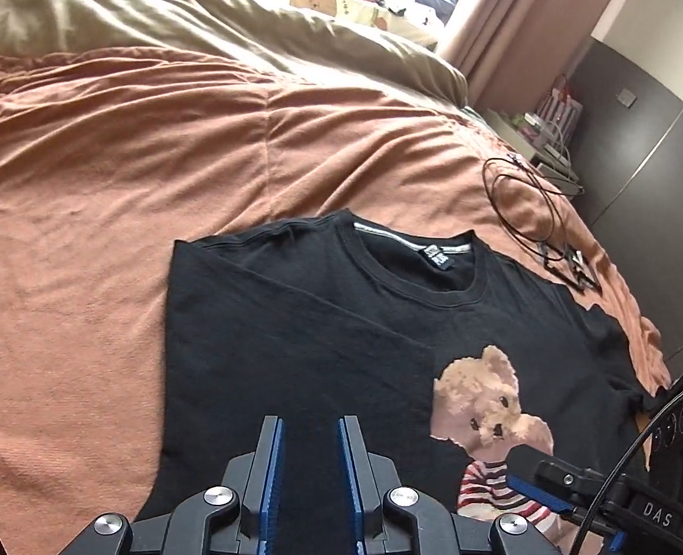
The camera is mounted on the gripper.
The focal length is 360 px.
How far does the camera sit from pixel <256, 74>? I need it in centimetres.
51.0

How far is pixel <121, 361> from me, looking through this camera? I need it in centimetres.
19.0

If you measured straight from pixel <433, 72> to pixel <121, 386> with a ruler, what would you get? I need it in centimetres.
98.1

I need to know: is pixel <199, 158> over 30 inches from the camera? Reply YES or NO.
NO

